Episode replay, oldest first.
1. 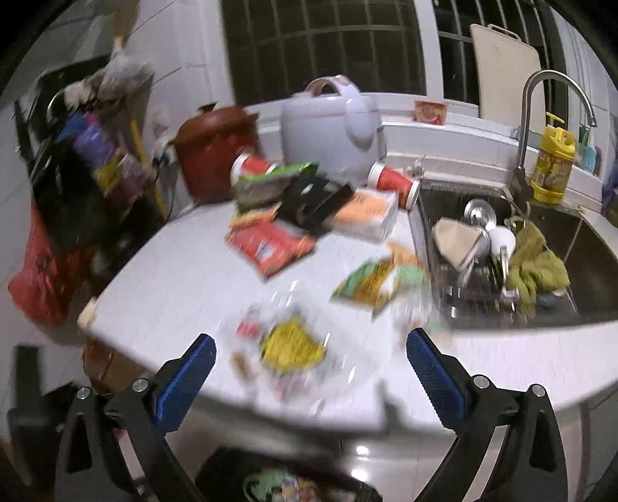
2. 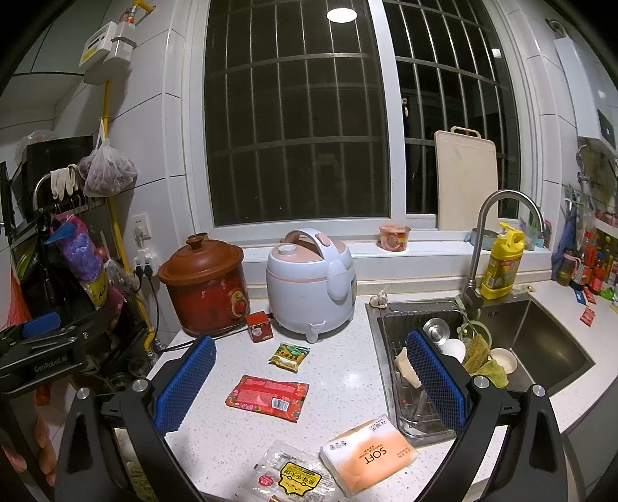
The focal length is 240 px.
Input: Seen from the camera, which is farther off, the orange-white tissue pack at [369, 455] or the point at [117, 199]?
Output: the point at [117, 199]
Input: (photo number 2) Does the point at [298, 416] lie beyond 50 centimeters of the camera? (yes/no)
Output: no
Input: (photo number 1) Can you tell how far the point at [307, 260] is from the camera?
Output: 30.4 centimeters
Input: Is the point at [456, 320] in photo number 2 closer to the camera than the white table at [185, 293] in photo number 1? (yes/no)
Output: no
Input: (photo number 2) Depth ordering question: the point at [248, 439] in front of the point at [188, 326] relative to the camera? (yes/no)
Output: yes
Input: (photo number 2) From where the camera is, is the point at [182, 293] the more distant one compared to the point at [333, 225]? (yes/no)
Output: no
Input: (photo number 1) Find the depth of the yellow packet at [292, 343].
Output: 21.0 centimeters
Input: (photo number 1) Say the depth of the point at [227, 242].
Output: 36.5 centimeters
